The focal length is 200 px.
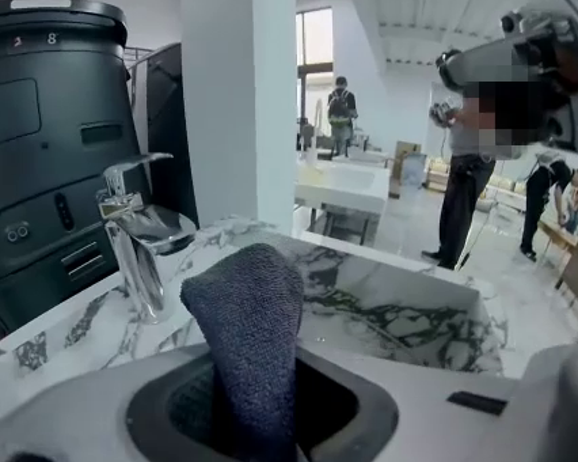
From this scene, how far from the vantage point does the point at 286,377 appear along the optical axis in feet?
0.255

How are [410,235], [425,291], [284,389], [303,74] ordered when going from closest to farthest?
[284,389]
[425,291]
[410,235]
[303,74]

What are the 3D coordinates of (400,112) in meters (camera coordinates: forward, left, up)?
(3.865, -2.429, 2.485)

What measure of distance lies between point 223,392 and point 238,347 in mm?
25

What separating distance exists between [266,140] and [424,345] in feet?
1.616

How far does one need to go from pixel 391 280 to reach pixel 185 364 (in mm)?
273

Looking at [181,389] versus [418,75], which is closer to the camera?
[181,389]

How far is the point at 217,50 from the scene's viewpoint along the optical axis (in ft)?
1.178

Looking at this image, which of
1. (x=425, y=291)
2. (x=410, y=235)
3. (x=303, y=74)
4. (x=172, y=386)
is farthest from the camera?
(x=303, y=74)

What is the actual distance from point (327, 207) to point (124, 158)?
62.5 centimetres

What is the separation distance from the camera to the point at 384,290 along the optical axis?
28.0cm

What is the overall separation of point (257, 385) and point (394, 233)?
98.15 inches

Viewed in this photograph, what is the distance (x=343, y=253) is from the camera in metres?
0.289

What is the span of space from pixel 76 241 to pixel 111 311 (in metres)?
0.332

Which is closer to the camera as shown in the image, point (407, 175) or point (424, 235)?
point (424, 235)

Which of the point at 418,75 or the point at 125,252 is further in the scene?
the point at 418,75

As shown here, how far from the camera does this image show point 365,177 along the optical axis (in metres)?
0.978

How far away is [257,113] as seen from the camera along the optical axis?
391 millimetres

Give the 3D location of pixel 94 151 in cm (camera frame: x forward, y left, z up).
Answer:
(33.7, 45.0, 19.7)

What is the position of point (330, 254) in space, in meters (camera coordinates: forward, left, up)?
(0.300, -0.061, -0.035)

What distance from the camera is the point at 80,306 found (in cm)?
15.7

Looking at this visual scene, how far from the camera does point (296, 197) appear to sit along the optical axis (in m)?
0.713

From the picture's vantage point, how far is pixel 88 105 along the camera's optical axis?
29.4 cm
